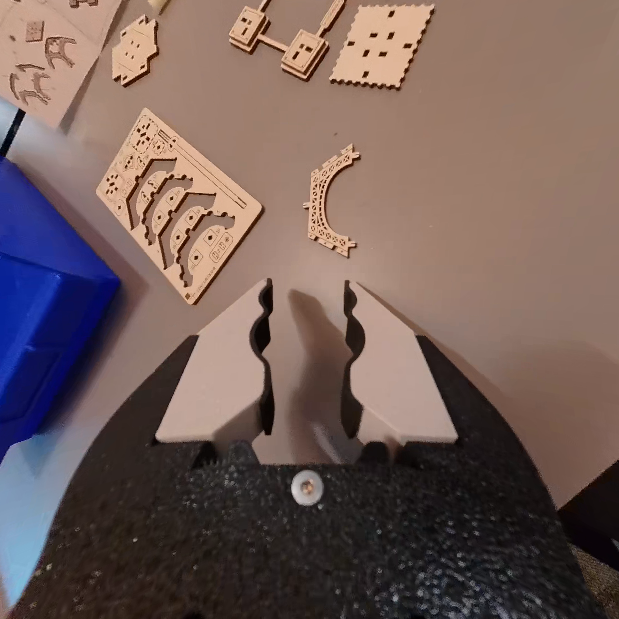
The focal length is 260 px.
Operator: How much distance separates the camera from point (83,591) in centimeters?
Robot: 3.8 cm
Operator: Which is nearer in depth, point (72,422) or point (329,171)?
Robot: Point (329,171)
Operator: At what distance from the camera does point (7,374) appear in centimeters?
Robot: 18.4 cm
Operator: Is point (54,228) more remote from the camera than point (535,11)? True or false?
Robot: True
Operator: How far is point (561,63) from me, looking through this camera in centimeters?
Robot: 12.5 cm
